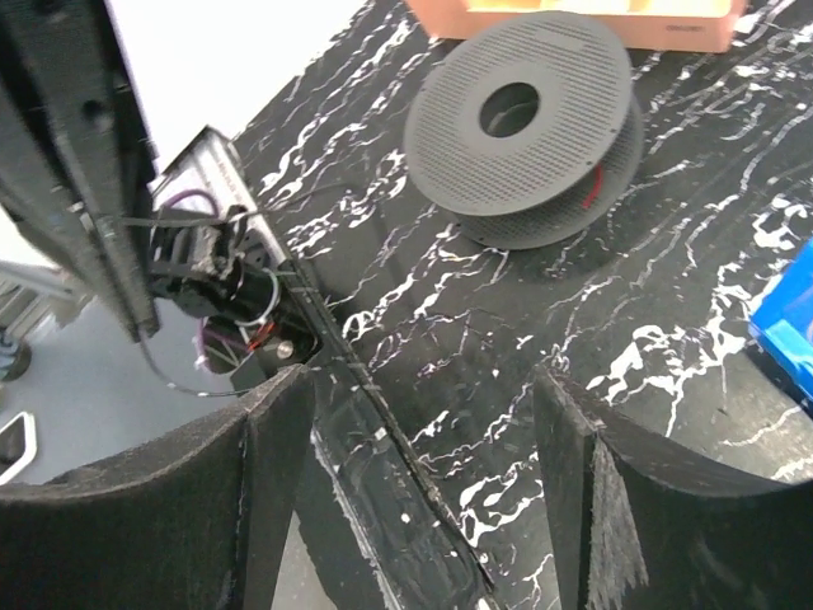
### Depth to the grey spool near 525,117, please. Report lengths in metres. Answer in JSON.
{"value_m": 0.469}

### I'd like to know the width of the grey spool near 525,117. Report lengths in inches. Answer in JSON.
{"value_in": 7.4}

